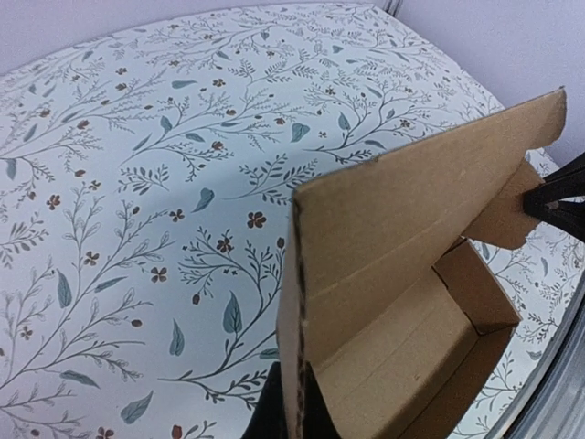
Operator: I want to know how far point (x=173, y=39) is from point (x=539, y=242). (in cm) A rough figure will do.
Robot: roughly 60 cm
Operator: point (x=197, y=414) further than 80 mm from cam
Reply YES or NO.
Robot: YES
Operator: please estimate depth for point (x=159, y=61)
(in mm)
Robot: roughly 370 mm
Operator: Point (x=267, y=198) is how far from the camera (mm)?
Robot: roughly 280 mm
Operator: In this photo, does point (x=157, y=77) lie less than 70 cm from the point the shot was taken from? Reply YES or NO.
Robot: YES
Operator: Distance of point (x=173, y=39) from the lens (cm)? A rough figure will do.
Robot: roughly 41 cm
